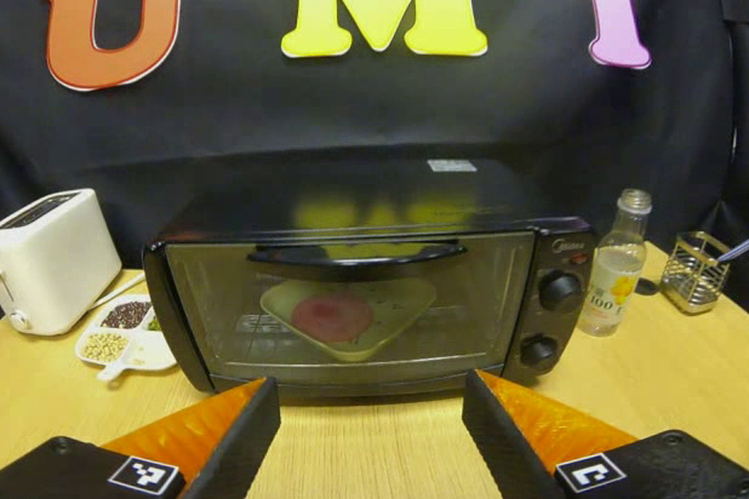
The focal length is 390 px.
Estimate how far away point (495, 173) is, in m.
0.36
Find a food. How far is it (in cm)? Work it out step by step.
Location: (332, 317)
Edges: (292, 323), (373, 312)
Size in the image = sqrt((373 - 292)**2 + (323 - 312)**2) = 82 px
True size ~ 5.8 cm
Distance = focal length * true size / size in the image = 390 * 5.8 / 82 = 27.6 cm
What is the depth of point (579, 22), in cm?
52.3
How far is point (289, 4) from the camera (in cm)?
47.6
